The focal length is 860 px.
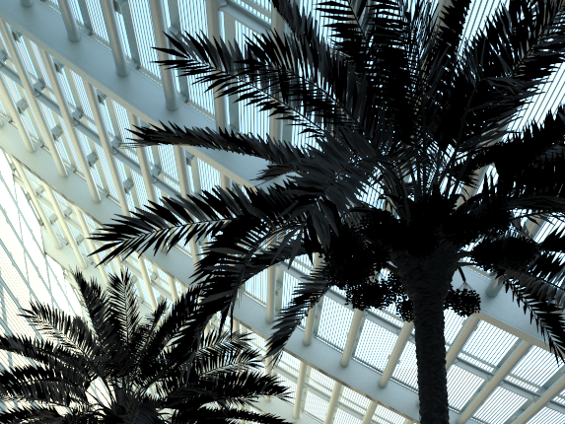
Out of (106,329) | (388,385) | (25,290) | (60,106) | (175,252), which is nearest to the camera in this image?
(106,329)

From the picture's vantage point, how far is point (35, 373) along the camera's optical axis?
1228cm

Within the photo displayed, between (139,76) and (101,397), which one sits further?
(101,397)

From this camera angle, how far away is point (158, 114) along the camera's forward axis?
14344 mm

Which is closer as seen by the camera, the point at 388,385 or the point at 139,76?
the point at 139,76

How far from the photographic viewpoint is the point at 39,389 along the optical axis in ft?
37.7

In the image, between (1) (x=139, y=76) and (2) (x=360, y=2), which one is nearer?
(2) (x=360, y=2)

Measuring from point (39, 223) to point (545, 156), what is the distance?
73.5 ft

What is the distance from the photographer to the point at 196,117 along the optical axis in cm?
1435

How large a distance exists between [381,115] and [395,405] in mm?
12708

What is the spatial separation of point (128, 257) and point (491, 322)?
12.9 meters

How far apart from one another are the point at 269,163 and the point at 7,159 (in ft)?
41.5

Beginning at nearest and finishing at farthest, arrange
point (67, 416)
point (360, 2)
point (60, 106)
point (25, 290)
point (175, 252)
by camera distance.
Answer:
point (360, 2) → point (67, 416) → point (60, 106) → point (175, 252) → point (25, 290)

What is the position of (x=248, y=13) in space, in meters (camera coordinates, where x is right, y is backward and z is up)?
(-0.38, -11.51, 2.35)

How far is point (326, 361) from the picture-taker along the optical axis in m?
18.8

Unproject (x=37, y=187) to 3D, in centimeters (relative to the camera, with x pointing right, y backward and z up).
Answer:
(-640, -2421, 52)

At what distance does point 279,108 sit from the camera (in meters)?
7.22

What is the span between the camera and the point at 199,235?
24.3 feet

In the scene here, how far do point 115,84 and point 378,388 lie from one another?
27.3ft

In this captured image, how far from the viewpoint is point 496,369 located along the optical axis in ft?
51.9

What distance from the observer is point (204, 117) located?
14.4 metres

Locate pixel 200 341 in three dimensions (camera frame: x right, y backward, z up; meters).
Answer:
(-1.21, -12.65, -1.86)

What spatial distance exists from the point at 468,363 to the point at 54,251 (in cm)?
1492
